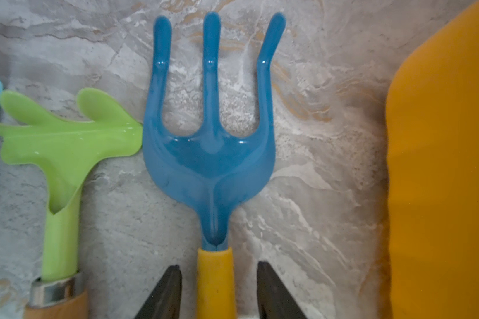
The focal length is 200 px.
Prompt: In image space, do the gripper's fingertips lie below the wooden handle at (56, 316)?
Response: No

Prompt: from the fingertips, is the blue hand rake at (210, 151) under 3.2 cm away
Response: No

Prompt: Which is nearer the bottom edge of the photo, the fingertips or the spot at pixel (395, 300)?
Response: The spot at pixel (395, 300)

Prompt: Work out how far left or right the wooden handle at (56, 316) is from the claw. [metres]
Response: Left: 0.07 m

